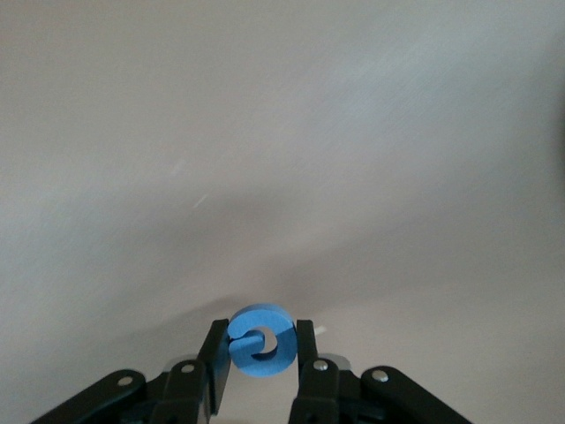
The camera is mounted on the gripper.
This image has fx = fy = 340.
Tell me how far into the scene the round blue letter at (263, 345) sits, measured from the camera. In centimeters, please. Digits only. 14.8
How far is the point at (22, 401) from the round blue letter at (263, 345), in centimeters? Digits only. 15.3
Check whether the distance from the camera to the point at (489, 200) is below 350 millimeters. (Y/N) Y
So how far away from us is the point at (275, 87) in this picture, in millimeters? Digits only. 180
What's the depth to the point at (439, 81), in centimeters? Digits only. 18.5
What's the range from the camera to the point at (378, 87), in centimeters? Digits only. 18.3
